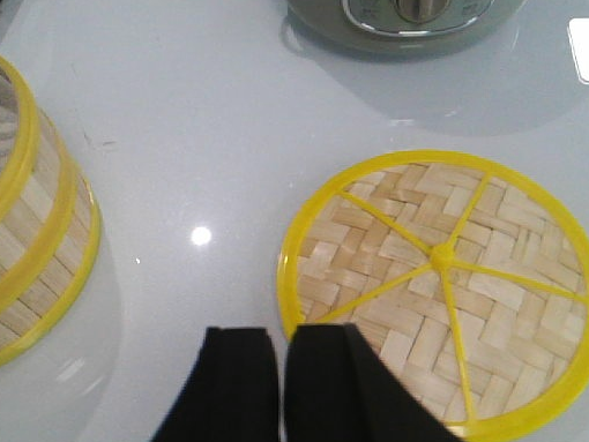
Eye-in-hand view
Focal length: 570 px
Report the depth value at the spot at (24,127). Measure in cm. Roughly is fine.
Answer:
34 centimetres
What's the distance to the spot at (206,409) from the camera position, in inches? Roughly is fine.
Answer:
3 inches
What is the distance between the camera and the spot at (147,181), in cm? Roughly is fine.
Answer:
47 centimetres
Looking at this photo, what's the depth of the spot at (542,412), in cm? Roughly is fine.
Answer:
35 centimetres
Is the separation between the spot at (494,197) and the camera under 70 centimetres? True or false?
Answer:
true
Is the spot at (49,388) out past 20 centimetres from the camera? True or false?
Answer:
true
